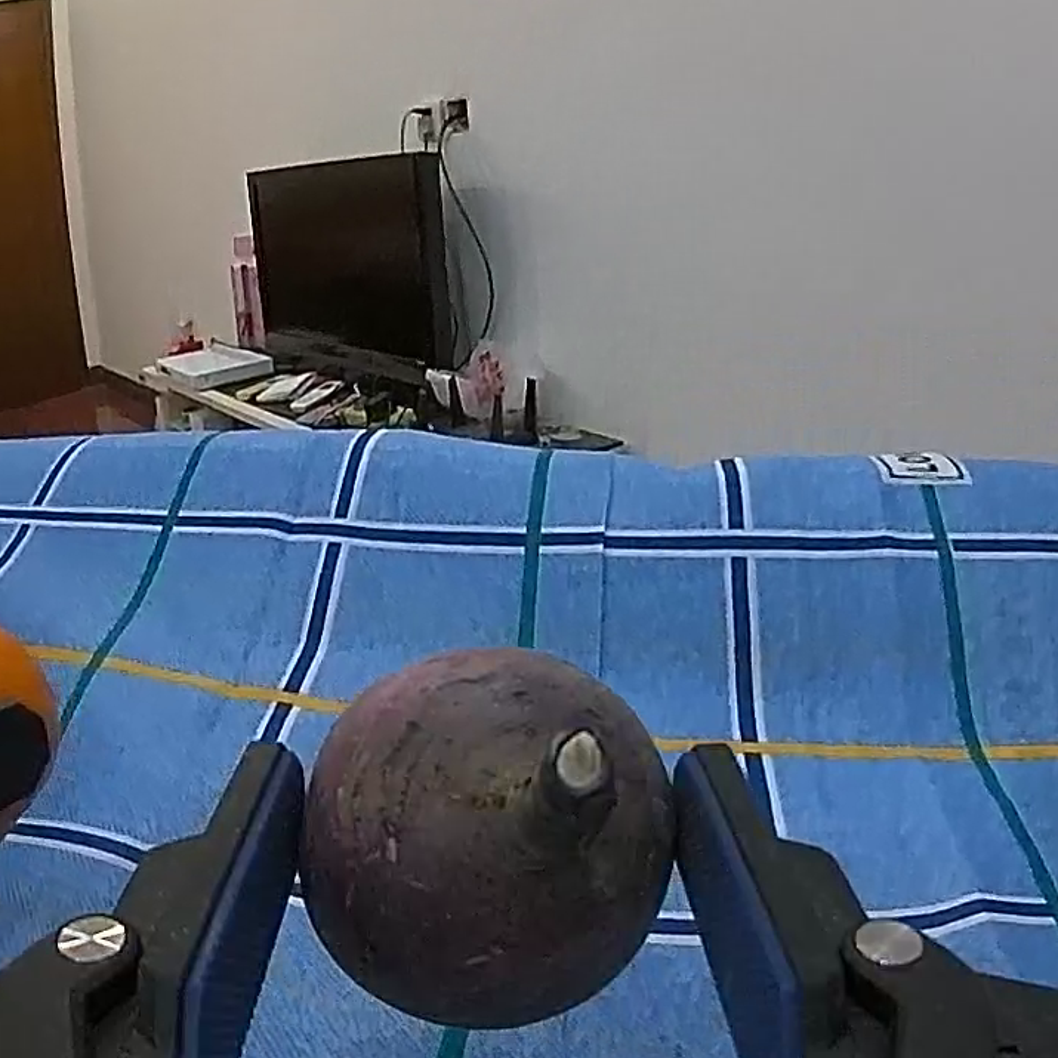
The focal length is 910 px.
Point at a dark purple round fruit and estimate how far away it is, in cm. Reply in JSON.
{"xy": [484, 842], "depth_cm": 9.6}
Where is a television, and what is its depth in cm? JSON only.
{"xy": [352, 234], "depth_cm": 191.0}
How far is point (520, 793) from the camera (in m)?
0.097
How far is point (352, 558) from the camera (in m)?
0.346
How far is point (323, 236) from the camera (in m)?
1.997
